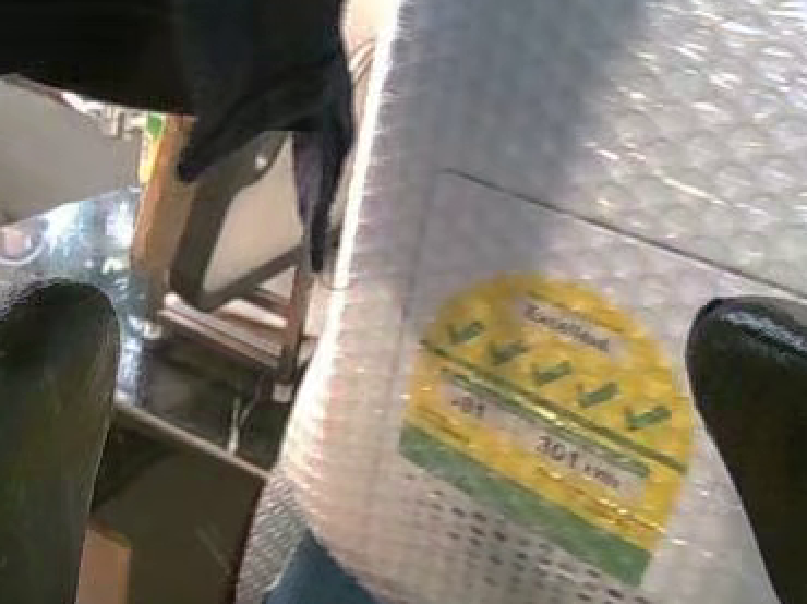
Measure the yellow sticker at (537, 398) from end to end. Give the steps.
True span ≈ 8.2 cm
Endpoints: (423, 335), (681, 477)
Span in the image = √((681 − 423)² + (477 − 335)²) = 294 px
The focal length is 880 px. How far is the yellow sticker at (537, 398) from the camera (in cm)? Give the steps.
Depth = focal length × true span / span in the image = 880 × 8.2 / 294 = 24.5 cm
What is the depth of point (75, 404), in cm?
8.4
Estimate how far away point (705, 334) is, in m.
0.098
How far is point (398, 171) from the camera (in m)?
0.257
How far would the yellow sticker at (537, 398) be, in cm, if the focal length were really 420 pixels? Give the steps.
Depth = focal length × true span / span in the image = 420 × 8.2 / 294 = 11.7 cm
